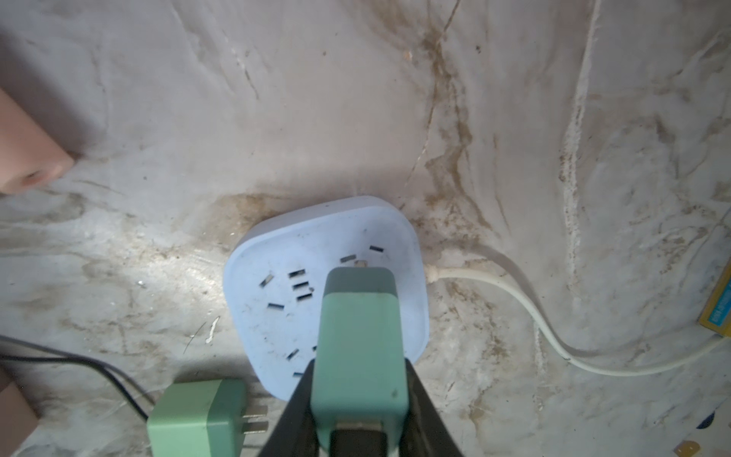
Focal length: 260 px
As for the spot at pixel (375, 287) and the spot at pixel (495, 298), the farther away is the spot at pixel (495, 298).
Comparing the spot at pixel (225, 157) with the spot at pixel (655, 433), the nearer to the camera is the spot at pixel (225, 157).
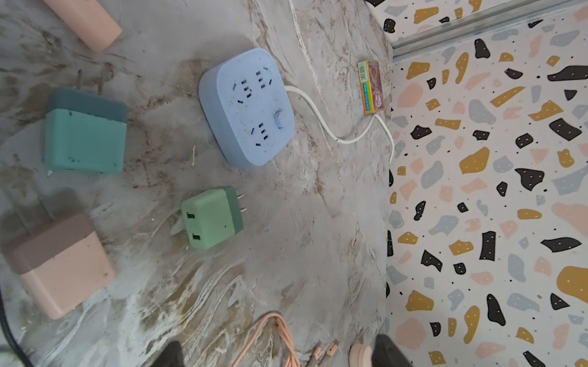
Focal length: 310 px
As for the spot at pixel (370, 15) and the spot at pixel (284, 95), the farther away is the spot at pixel (370, 15).
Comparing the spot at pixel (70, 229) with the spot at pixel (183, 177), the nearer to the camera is the spot at pixel (70, 229).
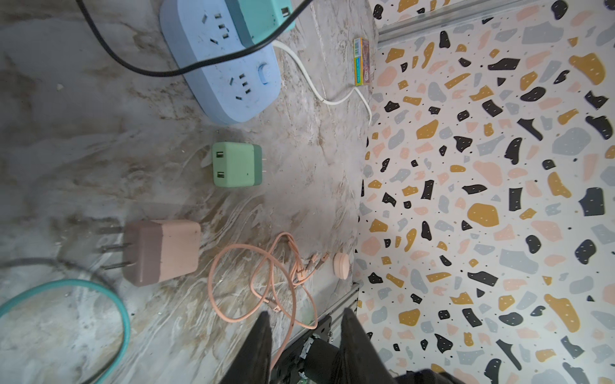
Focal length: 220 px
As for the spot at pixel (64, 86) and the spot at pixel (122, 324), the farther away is the spot at pixel (122, 324).
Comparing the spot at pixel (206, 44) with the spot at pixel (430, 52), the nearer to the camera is the spot at pixel (206, 44).
